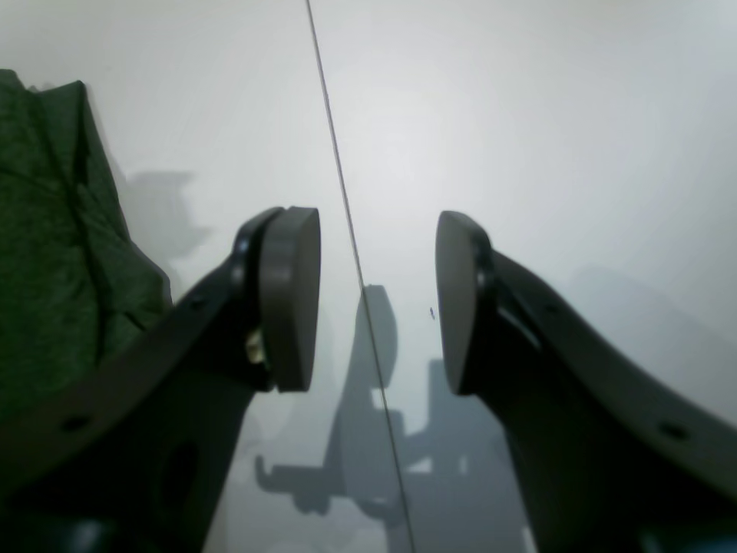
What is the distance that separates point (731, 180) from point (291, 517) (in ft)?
0.831

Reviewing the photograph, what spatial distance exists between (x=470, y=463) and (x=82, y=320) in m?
0.195

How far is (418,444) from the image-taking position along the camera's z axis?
19.8cm

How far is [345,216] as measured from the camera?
0.654 ft

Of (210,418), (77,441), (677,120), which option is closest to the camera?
(77,441)

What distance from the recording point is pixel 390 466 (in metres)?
0.200

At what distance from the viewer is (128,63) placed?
0.697 feet

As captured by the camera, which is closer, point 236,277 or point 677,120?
point 236,277

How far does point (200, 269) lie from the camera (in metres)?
0.210

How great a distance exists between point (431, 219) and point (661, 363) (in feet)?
0.394

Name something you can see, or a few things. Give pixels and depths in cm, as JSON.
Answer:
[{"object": "table", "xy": [571, 114], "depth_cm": 18.5}]

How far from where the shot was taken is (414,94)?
0.194 meters

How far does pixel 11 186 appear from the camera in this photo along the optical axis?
0.199m

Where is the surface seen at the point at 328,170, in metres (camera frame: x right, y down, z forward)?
(-0.019, -0.050, 0.200)

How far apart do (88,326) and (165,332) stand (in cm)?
15.8

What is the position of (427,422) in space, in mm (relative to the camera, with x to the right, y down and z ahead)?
(28, 69, 197)

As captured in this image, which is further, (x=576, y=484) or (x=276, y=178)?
(x=276, y=178)

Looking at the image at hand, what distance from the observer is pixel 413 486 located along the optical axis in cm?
19.9
